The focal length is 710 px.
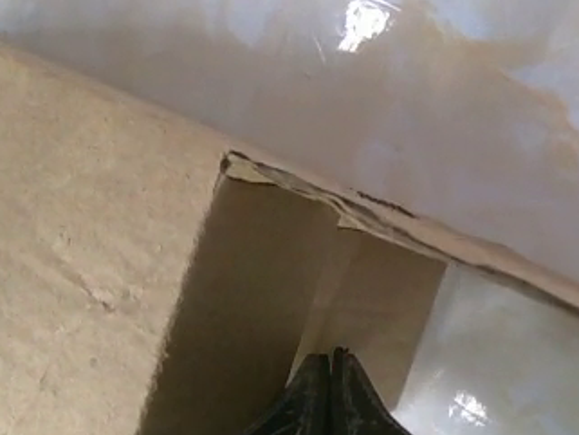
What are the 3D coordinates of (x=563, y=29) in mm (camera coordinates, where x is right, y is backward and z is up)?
(55, -141, 38)

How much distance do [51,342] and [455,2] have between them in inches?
4.32

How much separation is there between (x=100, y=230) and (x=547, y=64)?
0.099 m

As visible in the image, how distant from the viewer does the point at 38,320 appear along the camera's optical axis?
9.3 centimetres

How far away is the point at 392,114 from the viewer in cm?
16.4

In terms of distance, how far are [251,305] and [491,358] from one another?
80mm

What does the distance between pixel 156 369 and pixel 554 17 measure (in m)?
0.108

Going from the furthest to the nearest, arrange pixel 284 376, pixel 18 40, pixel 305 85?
pixel 18 40, pixel 305 85, pixel 284 376

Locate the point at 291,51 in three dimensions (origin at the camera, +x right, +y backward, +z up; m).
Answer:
(0.001, -0.177, 0.040)

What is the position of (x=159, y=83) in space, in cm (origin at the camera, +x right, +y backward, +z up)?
(-3.5, -20.1, 3.6)

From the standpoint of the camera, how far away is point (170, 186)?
8.4 cm

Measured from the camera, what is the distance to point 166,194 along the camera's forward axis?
0.084 metres

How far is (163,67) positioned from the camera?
0.200m

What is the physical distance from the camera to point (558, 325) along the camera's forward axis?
146 millimetres

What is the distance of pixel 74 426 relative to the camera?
0.090m

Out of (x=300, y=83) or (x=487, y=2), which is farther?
(x=300, y=83)

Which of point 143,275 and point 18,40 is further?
point 18,40

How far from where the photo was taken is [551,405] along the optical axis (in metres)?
0.148

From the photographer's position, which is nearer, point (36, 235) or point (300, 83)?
point (36, 235)

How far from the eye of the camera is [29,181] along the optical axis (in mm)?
95

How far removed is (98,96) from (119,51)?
0.123 metres

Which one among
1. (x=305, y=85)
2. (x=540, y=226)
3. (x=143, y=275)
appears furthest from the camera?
(x=305, y=85)
